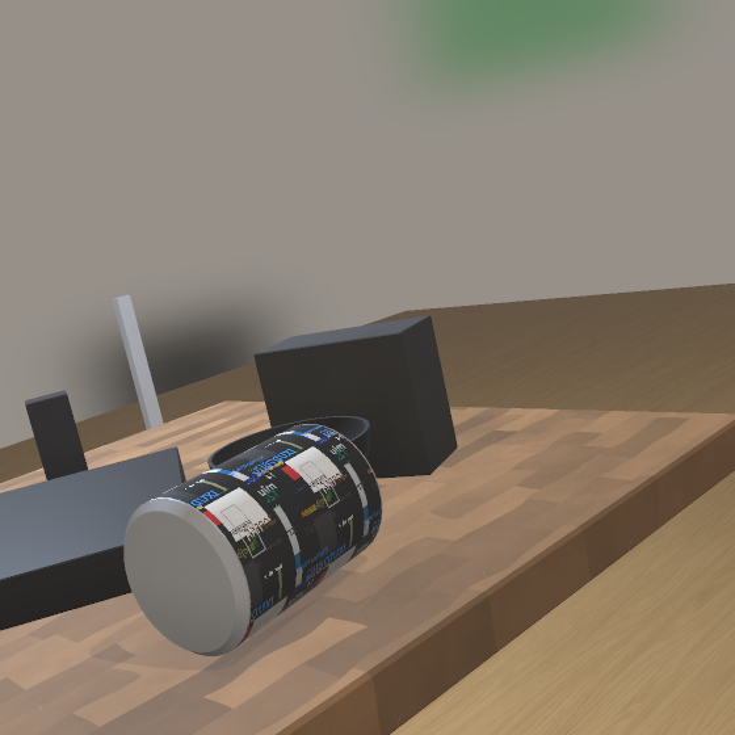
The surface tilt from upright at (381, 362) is 0°.
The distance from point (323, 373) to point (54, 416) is 23.7 centimeters.
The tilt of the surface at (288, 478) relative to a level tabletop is 44°.
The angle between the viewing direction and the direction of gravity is 80°.
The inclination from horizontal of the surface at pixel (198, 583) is 90°.
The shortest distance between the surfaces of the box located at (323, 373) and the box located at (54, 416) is 17.8 centimeters.
